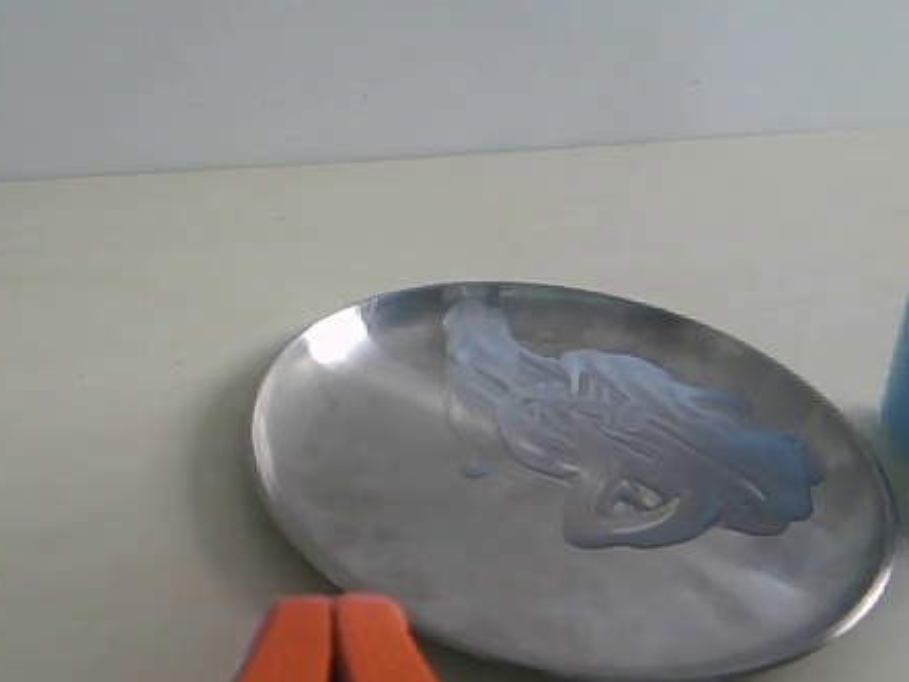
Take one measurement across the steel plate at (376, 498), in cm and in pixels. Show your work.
Actual size ≈ 24.7 cm
Opposite edges: (254, 403), (891, 562)
Apparent size = √((891 - 254)² + (562 - 403)²) = 657 px
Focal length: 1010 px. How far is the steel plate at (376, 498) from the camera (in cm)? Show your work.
Distance = focal length × actual size / apparent size = 1010 × 24.7 / 657 = 38.0 cm
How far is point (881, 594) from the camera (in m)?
0.37
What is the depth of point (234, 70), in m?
0.64
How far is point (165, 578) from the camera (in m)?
0.36
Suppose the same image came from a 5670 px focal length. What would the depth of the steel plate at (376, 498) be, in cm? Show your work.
Distance = focal length × actual size / apparent size = 5670 × 24.7 / 657 = 213.2 cm
